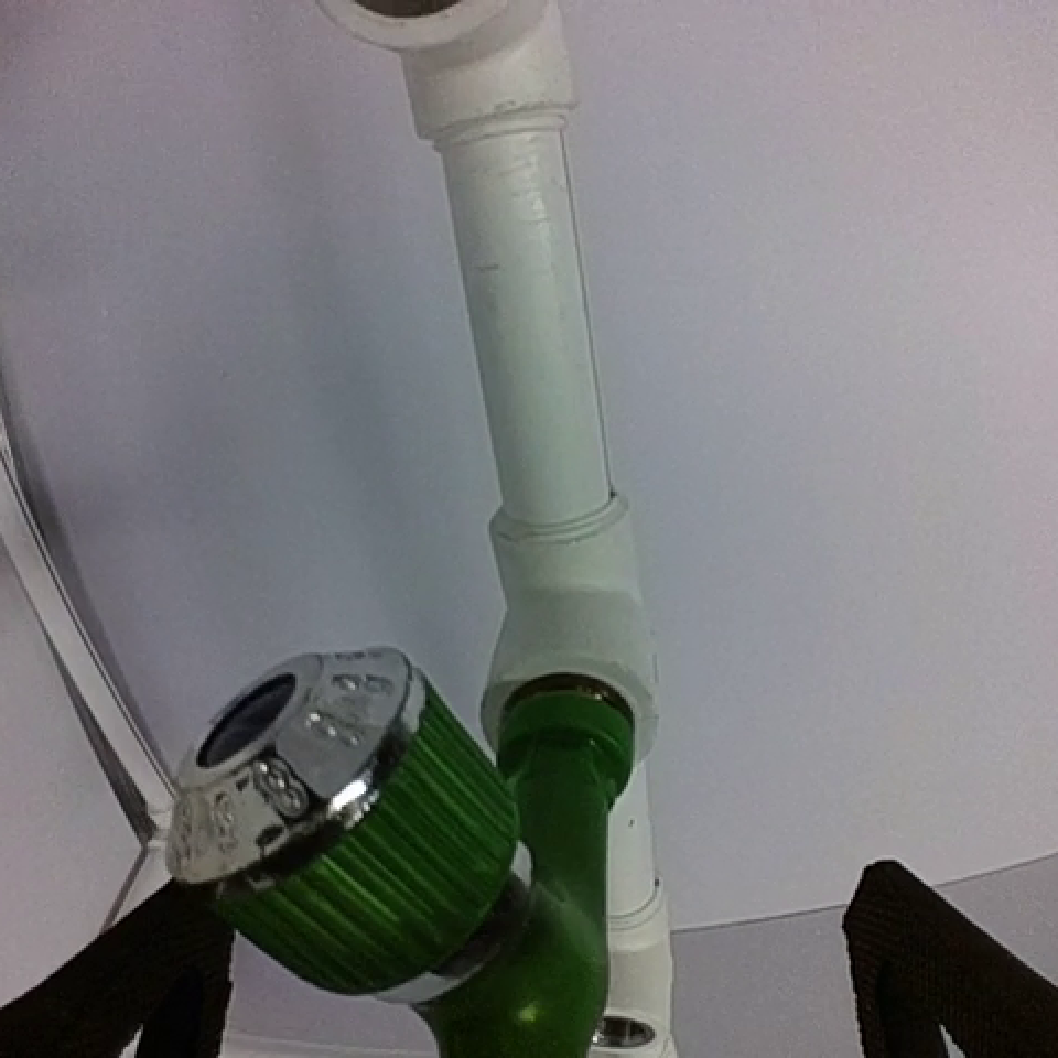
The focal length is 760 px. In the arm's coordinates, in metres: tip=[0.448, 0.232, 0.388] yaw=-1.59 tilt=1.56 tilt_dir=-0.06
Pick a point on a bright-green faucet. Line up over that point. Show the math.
Bright-green faucet: at (404, 860)
Going straight down, the gripper lands at: (558, 911)
Gap right in the picture ~ -0.026 m
Gap up in the picture ~ -0.008 m (as if seen from straight overhead; perspective puts the point's pixel above the landing spot)
Picture right, in the arm's axes = (cos(yaw), sin(yaw)) = (cos(-1.59), sin(-1.59)) = (-0.019, -1.000)
Picture up, in the arm's axes = (-sin(yaw), cos(yaw)) = (1.000, -0.019)
Move = gap right * picture right + gap up * picture up = -0.026 * (-0.019, -1.000) + (-0.008) * (1.000, -0.019) = (-0.008, 0.026) m
Target = tip + move = (0.448, 0.232) + (-0.008, 0.026) = (0.440, 0.258) m
Distance to move = sqrt((-0.008)**2 + 0.026**2) = 0.027 m
Already lined up (within 0.02 m)? 0.027 >= 0.02, so no
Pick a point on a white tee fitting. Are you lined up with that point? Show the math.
White tee fitting: at (569, 607)
Going straight down, the gripper lands at: (558, 911)
Gap right in the picture ~ 0.001 m
Gap up in the picture ~ 0.074 m
Picture right, in the arm's axes = (cos(yaw), sin(yaw)) = (cos(-1.59), sin(-1.59)) = (-0.019, -1.000)
Picture up, in the arm's axes = (-sin(yaw), cos(yaw)) = (1.000, -0.019)
Move = gap right * picture right + gap up * picture up = 0.001 * (-0.019, -1.000) + 0.074 * (1.000, -0.019) = (0.074, -0.002) m
Target = tip + move = (0.448, 0.232) + (0.074, -0.002) = (0.522, 0.230) m
Distance to move = sqrt(0.074**2 + (-0.002)**2) = 0.074 m
Lined up (within 0.02 m)? 0.074 >= 0.02, so no
